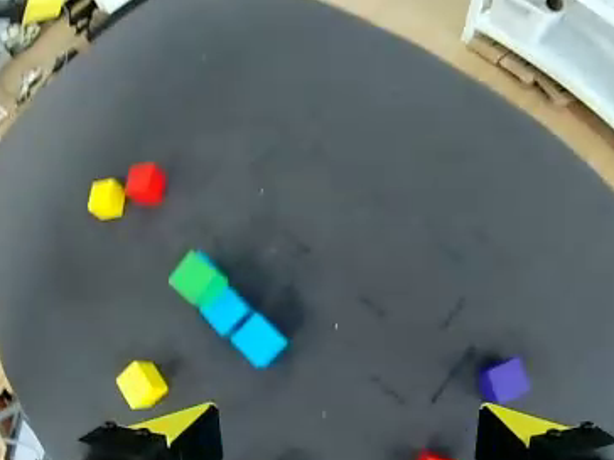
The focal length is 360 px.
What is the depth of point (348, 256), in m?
0.311
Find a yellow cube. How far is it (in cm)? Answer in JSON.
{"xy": [142, 385], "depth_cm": 25.0}
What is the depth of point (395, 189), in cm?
32.8
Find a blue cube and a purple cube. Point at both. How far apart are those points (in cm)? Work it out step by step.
Blue cube: at (255, 339), depth ≈ 26.3 cm
Purple cube: at (503, 385), depth ≈ 25.5 cm
Gap across the image ≈ 19.5 cm
Depth gap = 26.3 - 25.5 = 0.8 cm
Distance = √(gap across the image² + depth gap²) = √(19.5² + 0.8²) = 19.5 cm
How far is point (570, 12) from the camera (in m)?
1.131
